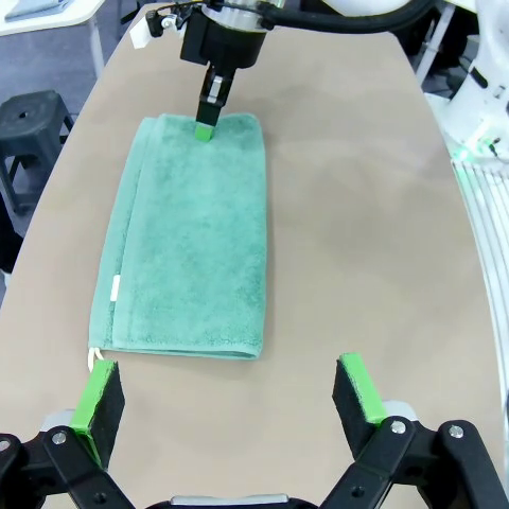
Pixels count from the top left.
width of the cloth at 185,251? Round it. 19 cm
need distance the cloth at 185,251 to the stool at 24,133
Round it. 107 cm
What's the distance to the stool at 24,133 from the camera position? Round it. 116 cm
